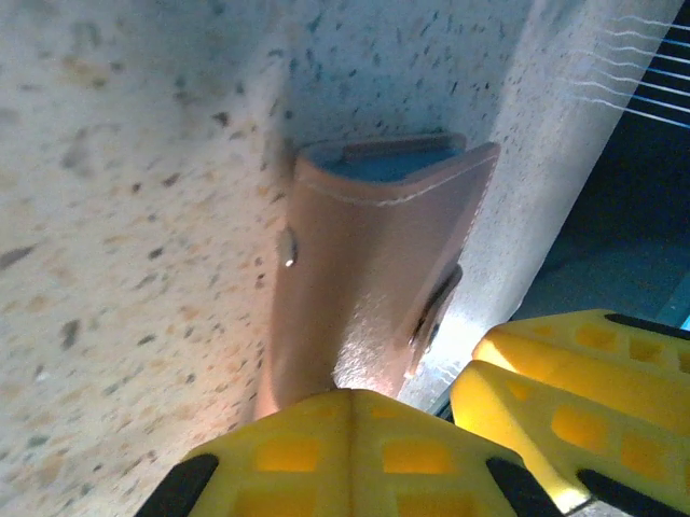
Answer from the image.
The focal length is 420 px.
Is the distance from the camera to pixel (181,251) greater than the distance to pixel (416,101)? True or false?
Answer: False
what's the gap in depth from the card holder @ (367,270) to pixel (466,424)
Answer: ~31 mm
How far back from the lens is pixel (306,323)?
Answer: ~83 mm
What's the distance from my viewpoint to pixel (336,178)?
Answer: ~69 mm
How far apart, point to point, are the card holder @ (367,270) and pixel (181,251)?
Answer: ~32 mm
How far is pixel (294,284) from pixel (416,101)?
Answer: ~54 mm
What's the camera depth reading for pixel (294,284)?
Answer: ~81 mm
